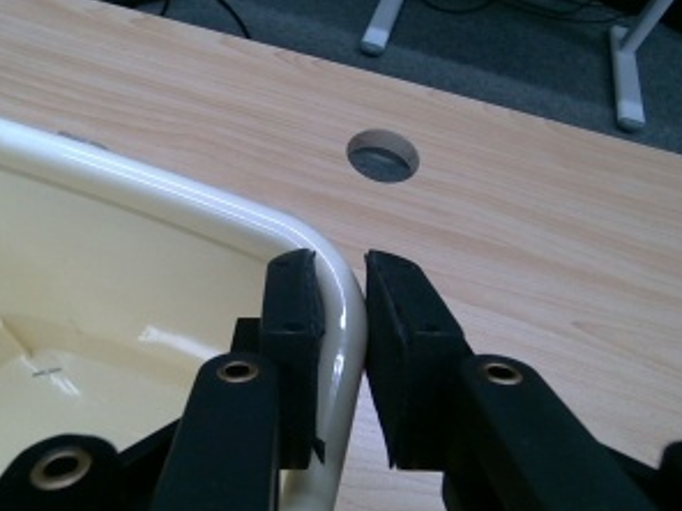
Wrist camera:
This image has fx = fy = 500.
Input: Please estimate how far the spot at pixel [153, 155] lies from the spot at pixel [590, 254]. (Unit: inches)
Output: 11.2 inches.
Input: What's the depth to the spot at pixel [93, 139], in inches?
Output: 12.3 inches.
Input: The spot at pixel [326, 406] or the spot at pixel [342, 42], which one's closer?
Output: The spot at pixel [326, 406].
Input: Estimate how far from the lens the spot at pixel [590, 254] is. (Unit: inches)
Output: 12.9 inches.
